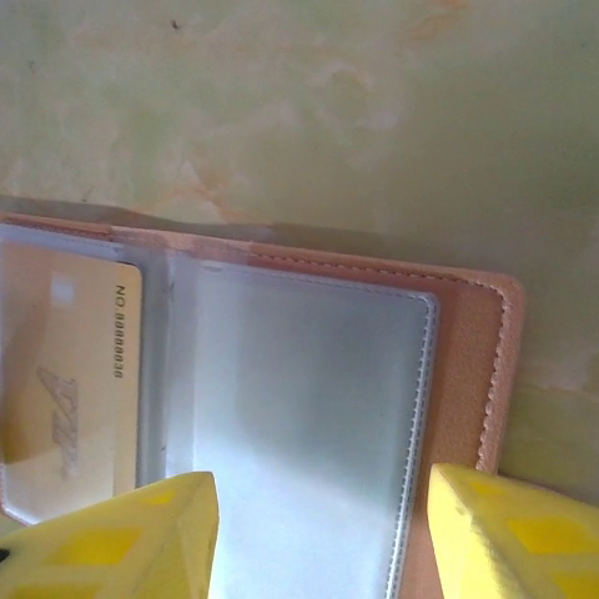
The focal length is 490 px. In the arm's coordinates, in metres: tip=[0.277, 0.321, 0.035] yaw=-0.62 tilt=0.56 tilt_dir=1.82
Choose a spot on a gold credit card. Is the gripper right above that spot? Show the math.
Gold credit card: at (69, 306)
Spot straight below the gripper: (357, 454)
Offset right in the picture ≈ -0.082 m
Offset up in the picture ≈ 0.032 m
Picture right, in the arm's axes = (cos(yaw), sin(yaw)) = (cos(-0.62), sin(-0.62)) = (0.814, -0.581)
Picture up, in the arm's axes = (-sin(yaw), cos(yaw)) = (0.581, 0.814)
Move = offset right × picture right + offset up × picture up = -0.082 × (0.814, -0.581) + 0.032 × (0.581, 0.814) = (-0.048, 0.074) m
New position = tip + move = (0.277, 0.321) + (-0.048, 0.074) = (0.229, 0.395) m
Distance to move = √((-0.048)² + 0.074²) = 0.088 m
Lined up (within 0.02 m)? 0.088 ≥ 0.02, so no
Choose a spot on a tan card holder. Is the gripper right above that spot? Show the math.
Tan card holder: at (313, 377)
Spot straight below the gripper: (357, 454)
Offset right in the picture ≈ -0.009 m
Offset up in the picture ≈ 0.017 m
Picture right, in the arm's axes = (cos(yaw), sin(yaw)) = (cos(-0.62), sin(-0.62)) = (0.814, -0.581)
Picture up, in the arm's axes = (-sin(yaw), cos(yaw)) = (0.581, 0.814)
Move = offset right × picture right + offset up × picture up = -0.009 × (0.814, -0.581) + 0.017 × (0.581, 0.814) = (0.003, 0.019) m
New position = tip + move = (0.277, 0.321) + (0.003, 0.019) = (0.280, 0.340) m
Distance to move = √(0.003² + 0.019²) = 0.019 m
Lined up (within 0.02 m)? 0.019 < 0.02, so yes
